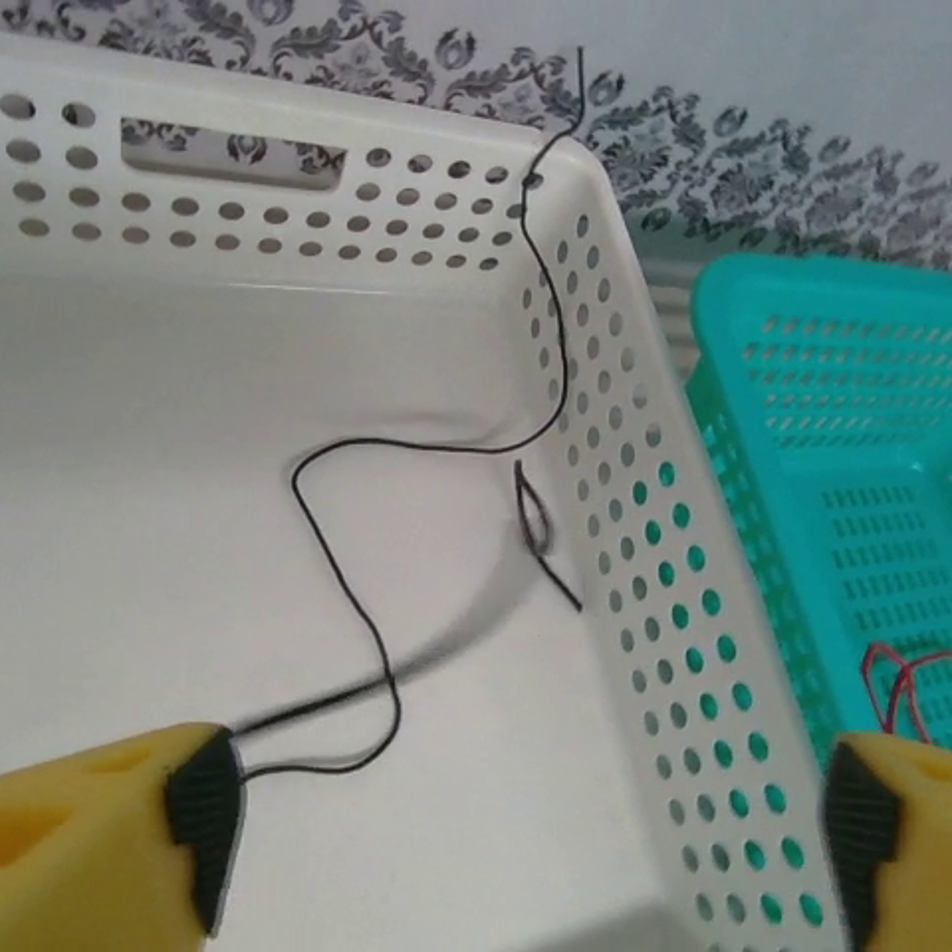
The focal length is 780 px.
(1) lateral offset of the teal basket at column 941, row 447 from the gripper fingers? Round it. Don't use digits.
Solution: Right by twenty-two centimetres.
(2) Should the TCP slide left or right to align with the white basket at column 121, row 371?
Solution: Left.
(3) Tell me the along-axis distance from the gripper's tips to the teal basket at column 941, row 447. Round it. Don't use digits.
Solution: Thirty-one centimetres.
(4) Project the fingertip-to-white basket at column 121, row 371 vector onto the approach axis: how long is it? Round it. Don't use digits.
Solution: Eighteen centimetres.
